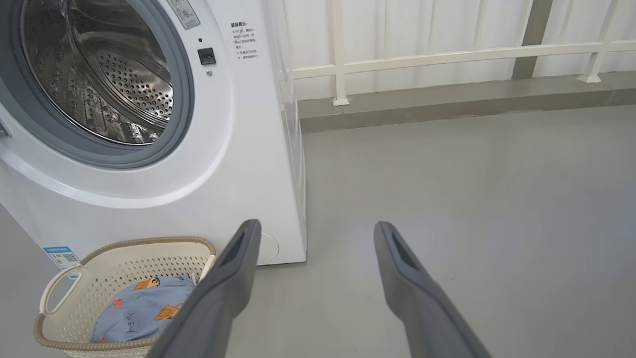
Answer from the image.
In three-dimensional space, how far apart are point column 337, row 51 and point column 608, row 92? Use centimetres. Number only.

104.1

Give the 3D distance separating point column 552, row 185 and point column 474, row 109. Use centimetres. Number only.

50.4

Depth comparison between point column 347, row 120 and point column 552, row 185: which is farther?

point column 347, row 120

Where along the depth axis is point column 398, row 148, counting from the camera? Use centimetres. Number only.

103.6

